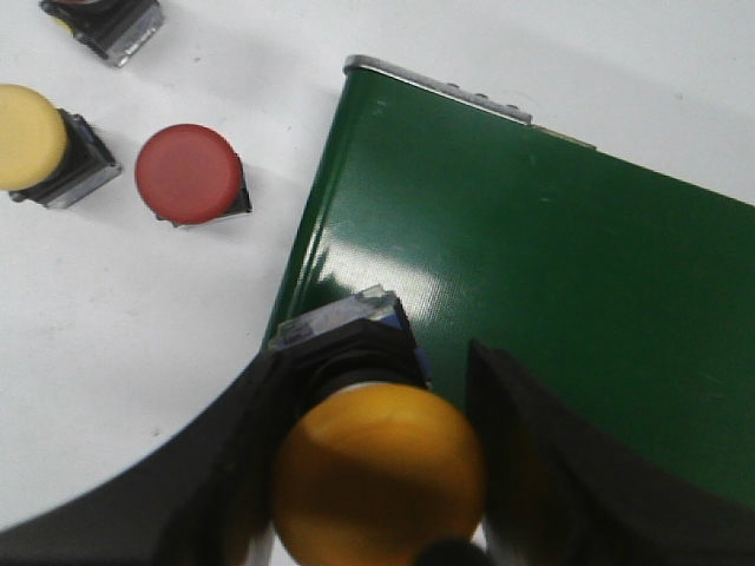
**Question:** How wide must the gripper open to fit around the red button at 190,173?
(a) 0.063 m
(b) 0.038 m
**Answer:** (b) 0.038 m

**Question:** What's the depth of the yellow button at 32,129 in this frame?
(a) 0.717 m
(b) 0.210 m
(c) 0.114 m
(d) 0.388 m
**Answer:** (b) 0.210 m

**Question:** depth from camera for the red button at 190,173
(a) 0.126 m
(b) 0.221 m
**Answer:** (b) 0.221 m

